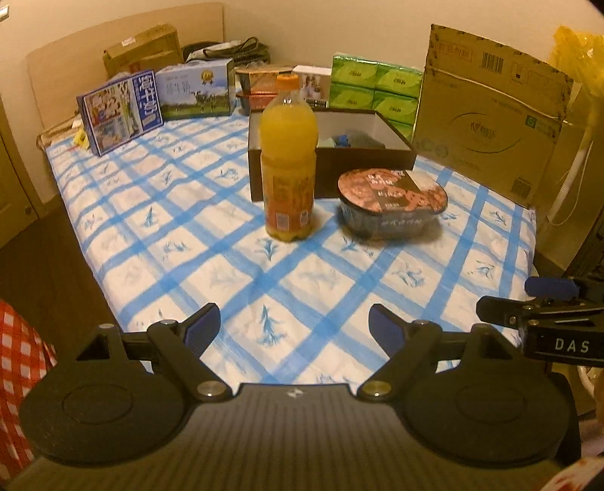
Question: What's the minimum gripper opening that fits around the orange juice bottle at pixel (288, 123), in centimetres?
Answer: 8.1cm

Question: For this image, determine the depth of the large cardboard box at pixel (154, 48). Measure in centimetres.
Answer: 113.0cm

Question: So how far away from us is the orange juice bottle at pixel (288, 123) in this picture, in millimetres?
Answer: 359mm

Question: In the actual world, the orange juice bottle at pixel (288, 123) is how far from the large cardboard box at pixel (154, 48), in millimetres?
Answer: 1392mm

